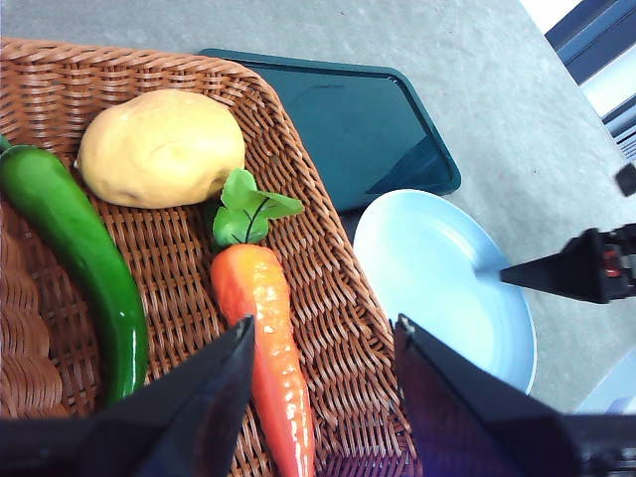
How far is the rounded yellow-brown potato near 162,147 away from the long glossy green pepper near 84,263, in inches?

roughly 2.8 inches

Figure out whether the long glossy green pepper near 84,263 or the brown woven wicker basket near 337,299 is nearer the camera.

the long glossy green pepper

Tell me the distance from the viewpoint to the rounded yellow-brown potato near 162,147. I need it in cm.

roughly 24.0 centimeters

